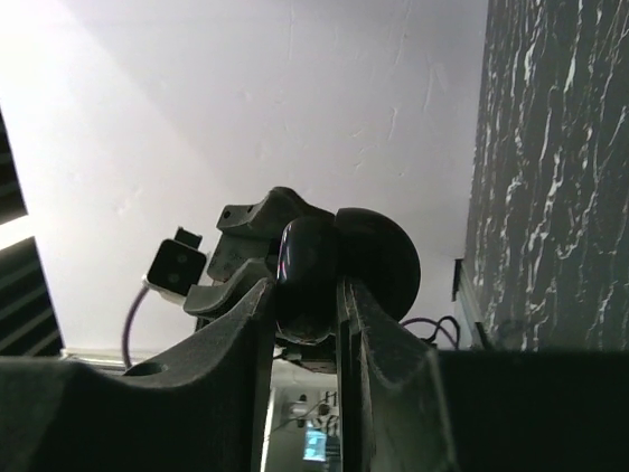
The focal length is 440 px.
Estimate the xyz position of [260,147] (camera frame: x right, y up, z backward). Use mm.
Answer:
(-102, 168, -837)

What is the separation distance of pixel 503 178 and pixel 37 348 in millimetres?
2139

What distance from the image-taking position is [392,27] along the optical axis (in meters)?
0.728

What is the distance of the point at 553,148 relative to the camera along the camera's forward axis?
0.382 meters

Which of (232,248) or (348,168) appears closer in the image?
(232,248)

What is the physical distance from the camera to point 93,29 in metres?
0.806

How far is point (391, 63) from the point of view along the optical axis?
748 millimetres

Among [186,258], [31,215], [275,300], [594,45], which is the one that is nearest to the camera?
[275,300]

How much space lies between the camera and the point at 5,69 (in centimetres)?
86.4

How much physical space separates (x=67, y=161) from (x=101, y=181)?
0.258 feet

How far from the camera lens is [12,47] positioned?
2.766 ft

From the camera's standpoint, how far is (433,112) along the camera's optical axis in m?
0.762

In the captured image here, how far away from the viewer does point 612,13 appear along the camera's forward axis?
283 millimetres

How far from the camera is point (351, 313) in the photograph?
0.357 ft

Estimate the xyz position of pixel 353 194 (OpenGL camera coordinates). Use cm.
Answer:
(7.4, 8.0, -83.9)

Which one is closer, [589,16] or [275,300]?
[275,300]

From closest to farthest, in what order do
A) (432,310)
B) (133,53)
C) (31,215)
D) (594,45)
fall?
(594,45), (133,53), (432,310), (31,215)

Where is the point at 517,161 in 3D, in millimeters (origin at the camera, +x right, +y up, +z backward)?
(233, 85, -493)

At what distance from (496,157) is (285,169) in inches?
15.56

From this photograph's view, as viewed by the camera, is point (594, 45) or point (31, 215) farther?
point (31, 215)

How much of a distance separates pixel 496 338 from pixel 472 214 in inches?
10.14

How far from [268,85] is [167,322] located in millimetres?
570

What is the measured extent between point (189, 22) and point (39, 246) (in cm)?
60.2
